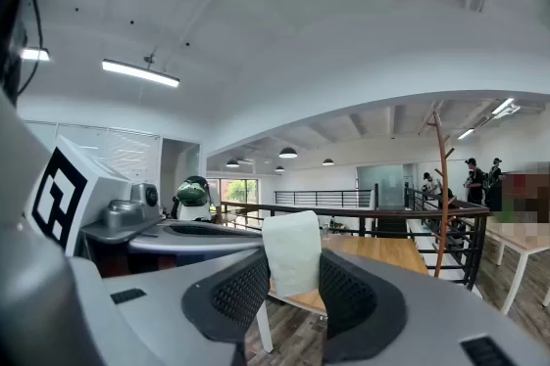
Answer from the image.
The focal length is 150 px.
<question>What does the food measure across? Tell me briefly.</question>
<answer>Something like 3.8 centimeters.</answer>
